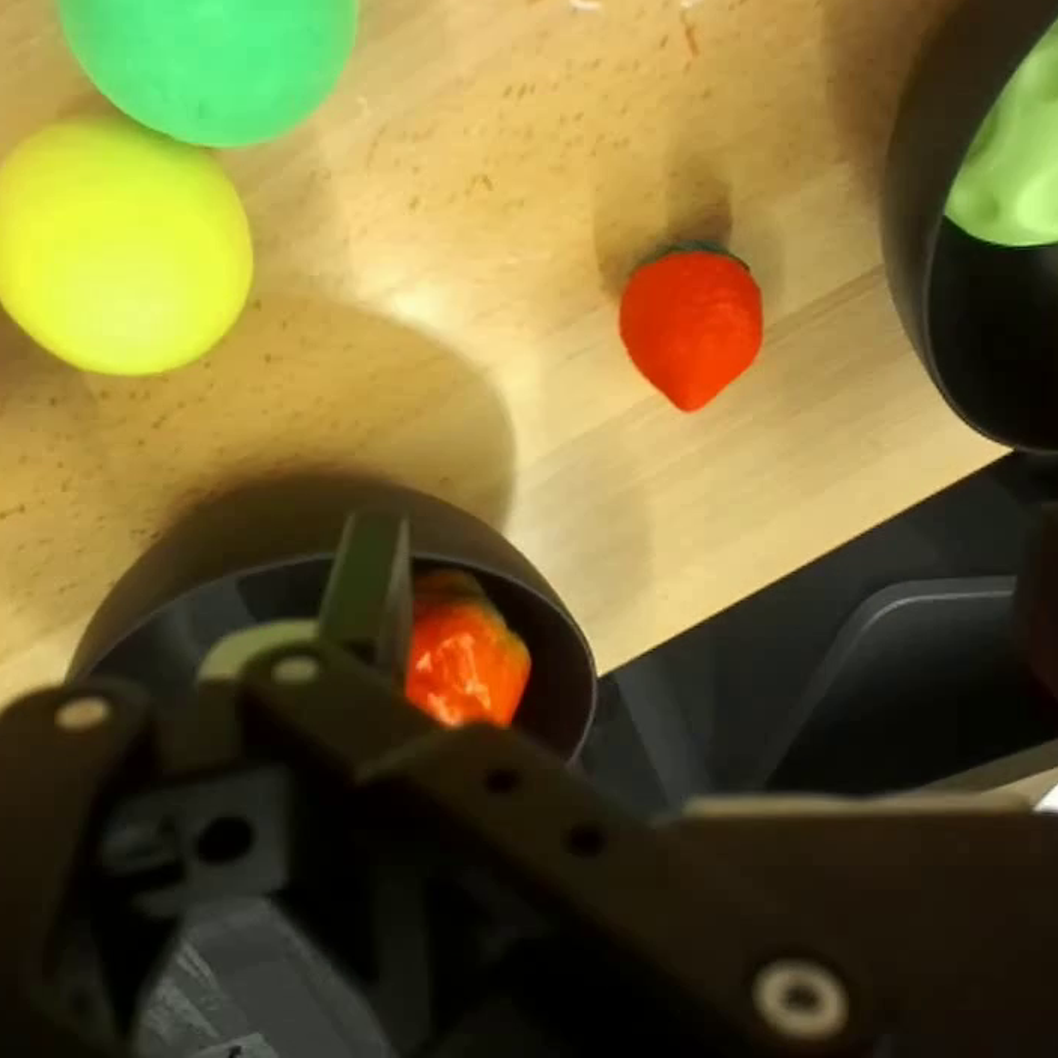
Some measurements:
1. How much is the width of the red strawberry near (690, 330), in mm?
44mm
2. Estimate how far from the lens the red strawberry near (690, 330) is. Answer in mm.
316mm
